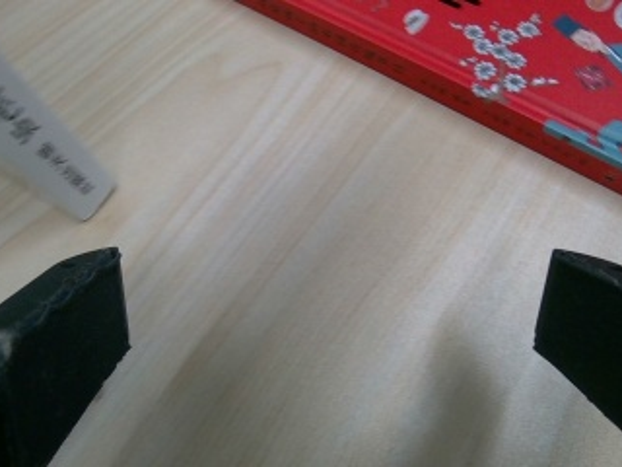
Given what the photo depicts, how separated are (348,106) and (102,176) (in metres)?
0.084

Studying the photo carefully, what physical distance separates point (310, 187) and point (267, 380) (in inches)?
2.33

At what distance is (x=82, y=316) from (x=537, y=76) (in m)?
0.150

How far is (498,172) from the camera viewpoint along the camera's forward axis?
0.138m

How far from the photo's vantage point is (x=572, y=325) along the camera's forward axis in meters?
0.077

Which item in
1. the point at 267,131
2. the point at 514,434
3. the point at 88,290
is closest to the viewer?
the point at 88,290

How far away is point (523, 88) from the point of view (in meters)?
0.140

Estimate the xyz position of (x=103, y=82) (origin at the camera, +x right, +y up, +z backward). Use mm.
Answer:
(-75, 55, -149)

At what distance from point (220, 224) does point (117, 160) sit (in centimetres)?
4.3

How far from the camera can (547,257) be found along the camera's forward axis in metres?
0.126

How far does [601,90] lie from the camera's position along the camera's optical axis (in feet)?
0.458

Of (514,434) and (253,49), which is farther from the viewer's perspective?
(253,49)

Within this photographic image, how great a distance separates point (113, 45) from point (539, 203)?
0.528ft

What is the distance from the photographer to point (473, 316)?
0.118 m

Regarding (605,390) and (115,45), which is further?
(115,45)

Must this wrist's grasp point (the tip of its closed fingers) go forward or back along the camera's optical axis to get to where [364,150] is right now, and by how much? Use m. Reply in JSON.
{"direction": "forward", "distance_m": 0.027}

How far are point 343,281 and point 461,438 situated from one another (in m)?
0.049

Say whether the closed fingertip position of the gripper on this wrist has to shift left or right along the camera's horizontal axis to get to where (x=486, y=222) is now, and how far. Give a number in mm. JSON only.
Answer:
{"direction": "right", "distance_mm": 48}

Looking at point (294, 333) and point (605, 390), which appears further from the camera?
point (294, 333)

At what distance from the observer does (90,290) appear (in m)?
0.069

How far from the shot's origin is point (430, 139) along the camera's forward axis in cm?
14.3

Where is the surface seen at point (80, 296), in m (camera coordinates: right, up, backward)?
(-0.037, -0.010, -0.066)

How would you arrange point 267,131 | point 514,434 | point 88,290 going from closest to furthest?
point 88,290
point 514,434
point 267,131

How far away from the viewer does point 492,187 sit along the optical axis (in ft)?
0.444

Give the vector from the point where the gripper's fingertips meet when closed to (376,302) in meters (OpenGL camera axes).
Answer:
(0.013, -0.013, -0.006)

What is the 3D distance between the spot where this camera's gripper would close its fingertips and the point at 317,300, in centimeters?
1.4

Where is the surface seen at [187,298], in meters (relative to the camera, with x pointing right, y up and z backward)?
(-0.035, -0.018, -0.117)
